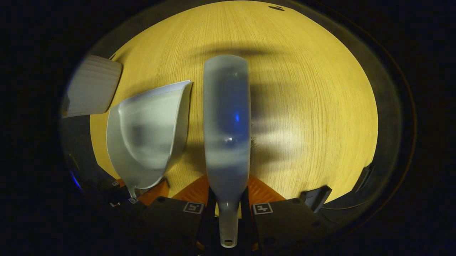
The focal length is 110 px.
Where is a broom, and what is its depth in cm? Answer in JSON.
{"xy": [226, 117], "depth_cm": 8.7}
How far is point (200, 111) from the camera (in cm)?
13.2
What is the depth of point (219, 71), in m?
0.082
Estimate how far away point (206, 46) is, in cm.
11.2
